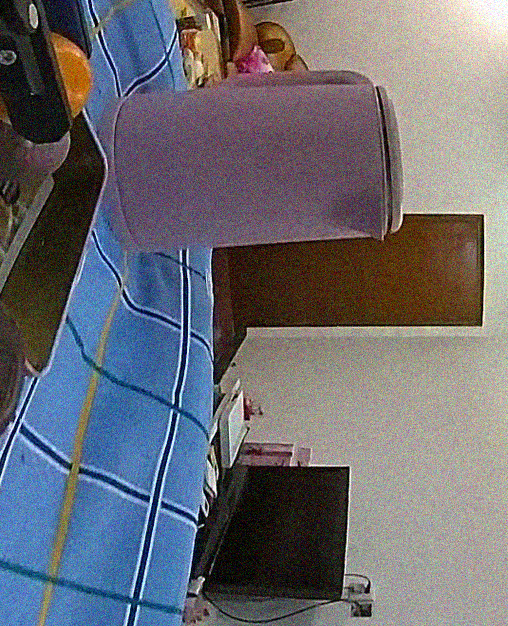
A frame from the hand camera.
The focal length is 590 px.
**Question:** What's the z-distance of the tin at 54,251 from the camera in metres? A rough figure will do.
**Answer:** 0.3 meters.

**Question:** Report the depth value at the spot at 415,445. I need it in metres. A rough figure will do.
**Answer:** 2.8 meters.

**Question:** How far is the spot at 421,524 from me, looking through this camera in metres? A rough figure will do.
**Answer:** 2.2 meters.

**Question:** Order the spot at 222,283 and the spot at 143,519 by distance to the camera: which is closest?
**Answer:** The spot at 143,519.

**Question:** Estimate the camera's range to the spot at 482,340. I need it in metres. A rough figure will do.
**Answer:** 4.4 meters.

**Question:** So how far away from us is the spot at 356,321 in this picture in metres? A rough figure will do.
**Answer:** 4.6 meters.

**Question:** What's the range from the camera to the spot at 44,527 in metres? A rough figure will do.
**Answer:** 0.3 meters.

